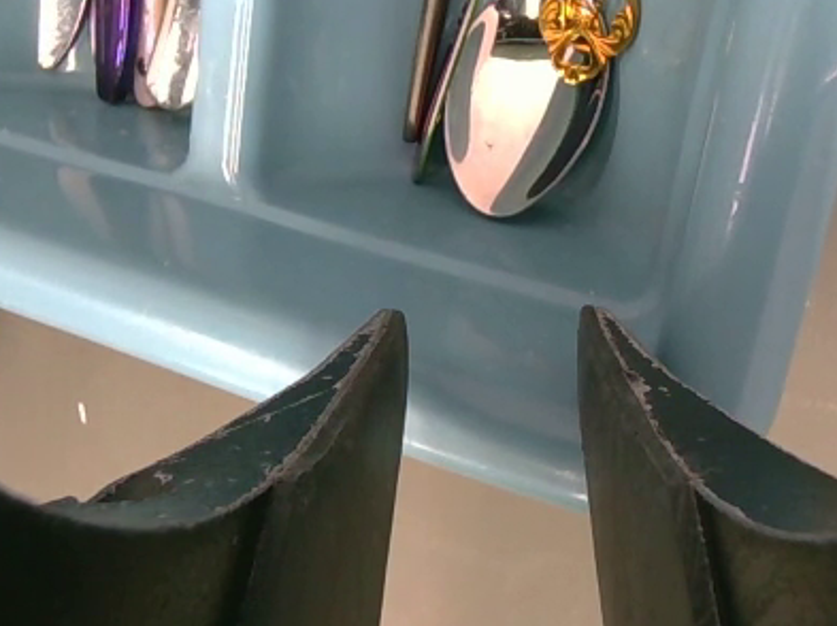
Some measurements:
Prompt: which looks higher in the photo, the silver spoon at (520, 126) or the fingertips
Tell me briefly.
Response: The silver spoon at (520, 126) is higher in the photo.

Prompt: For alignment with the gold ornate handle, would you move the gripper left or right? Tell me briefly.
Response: Pretty sure it's right.

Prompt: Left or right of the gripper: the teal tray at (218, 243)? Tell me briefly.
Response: Left for the teal tray.

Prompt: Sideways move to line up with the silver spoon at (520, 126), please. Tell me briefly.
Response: It's 6 millimeters right.

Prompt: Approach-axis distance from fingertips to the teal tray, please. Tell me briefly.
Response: I'd say 37 millimeters.

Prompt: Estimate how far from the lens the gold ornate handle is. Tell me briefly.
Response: I'd say 209 millimeters.

